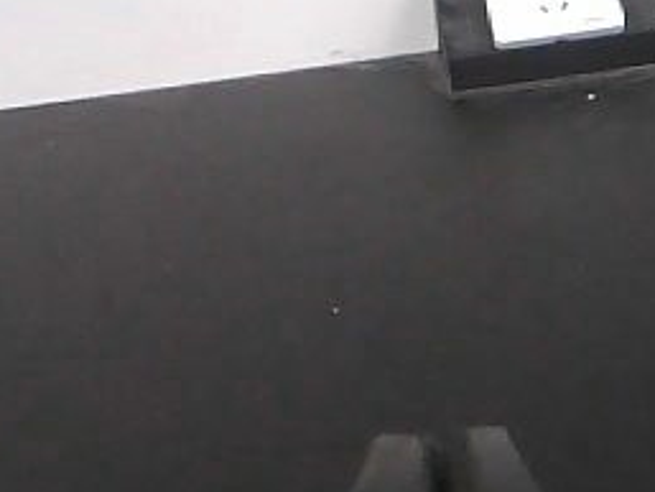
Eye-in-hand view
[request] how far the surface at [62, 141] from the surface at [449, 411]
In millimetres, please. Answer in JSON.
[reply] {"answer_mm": 418}
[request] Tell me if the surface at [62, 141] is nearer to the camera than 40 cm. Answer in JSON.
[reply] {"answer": false}
